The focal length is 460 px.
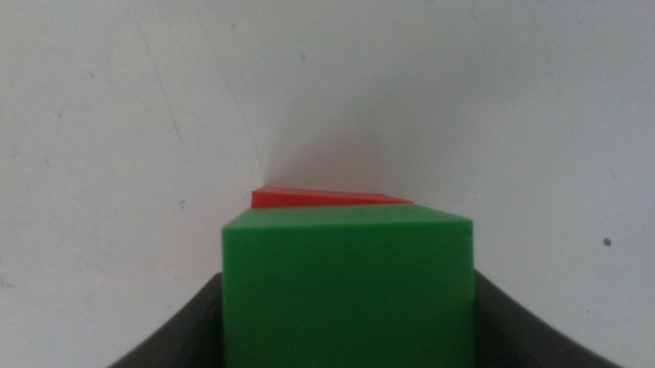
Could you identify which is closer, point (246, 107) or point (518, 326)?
point (518, 326)

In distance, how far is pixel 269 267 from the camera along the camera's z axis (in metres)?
0.09

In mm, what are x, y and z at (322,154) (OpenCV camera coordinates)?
(-4, -13, 188)

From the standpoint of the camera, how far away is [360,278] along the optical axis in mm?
96

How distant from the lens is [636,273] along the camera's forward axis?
198 mm

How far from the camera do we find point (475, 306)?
9.5 cm

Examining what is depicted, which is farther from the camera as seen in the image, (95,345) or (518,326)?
(95,345)

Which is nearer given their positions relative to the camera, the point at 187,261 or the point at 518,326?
the point at 518,326

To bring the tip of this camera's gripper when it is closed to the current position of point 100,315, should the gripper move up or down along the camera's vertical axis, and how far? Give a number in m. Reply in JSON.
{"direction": "down", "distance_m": 0.023}

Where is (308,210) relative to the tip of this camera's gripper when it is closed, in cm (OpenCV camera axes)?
(-1.2, -2.0, 4.0)

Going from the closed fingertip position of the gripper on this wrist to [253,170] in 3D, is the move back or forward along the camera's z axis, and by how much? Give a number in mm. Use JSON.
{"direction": "forward", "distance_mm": 68}

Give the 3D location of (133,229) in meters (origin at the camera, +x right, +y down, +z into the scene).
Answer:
(-0.079, 0.017, 0.185)

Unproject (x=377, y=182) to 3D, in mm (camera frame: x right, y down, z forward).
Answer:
(18, -2, 190)

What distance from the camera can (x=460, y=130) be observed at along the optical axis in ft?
0.63

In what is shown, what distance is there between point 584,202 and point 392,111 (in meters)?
0.09

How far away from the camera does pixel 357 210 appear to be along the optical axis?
0.487 ft

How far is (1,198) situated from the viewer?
182 millimetres

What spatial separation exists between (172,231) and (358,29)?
11.1 cm

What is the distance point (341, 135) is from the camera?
0.19 m

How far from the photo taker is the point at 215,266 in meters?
0.19

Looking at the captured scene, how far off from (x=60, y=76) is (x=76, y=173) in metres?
0.04

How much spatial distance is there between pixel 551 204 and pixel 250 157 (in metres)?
0.13

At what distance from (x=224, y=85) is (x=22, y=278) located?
0.363 ft

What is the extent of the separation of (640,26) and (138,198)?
219mm

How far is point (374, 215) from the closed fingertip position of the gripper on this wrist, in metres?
0.02
